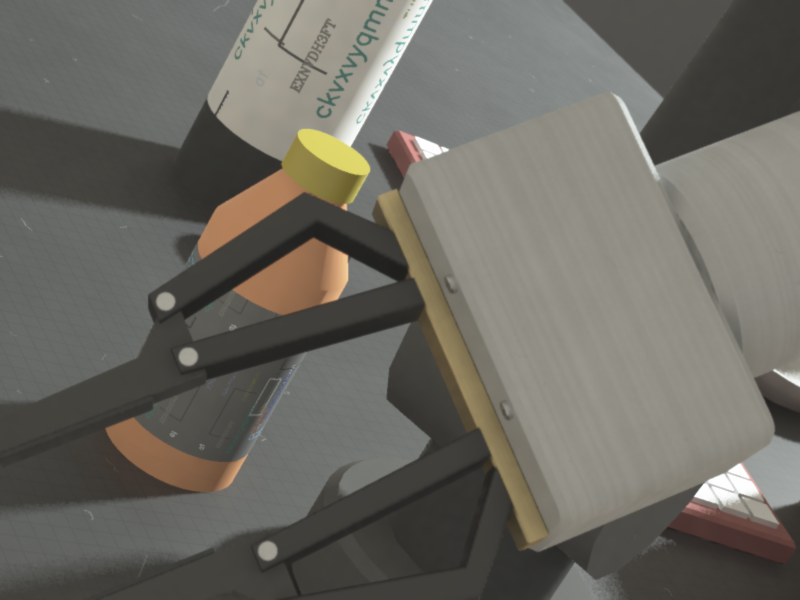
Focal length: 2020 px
1. Looking at this photo, is point (499, 410) or point (183, 433) farther from where the picture was taken?
Point (183, 433).
2. Between point (375, 418) and point (399, 37), how far is it?
Roughly 20.1 cm.
3. Distance of point (499, 410) relative to point (183, 433)?
Roughly 28.3 cm.
4. By what amount is point (375, 418) deeper than point (754, 245)?
Roughly 40.9 cm.
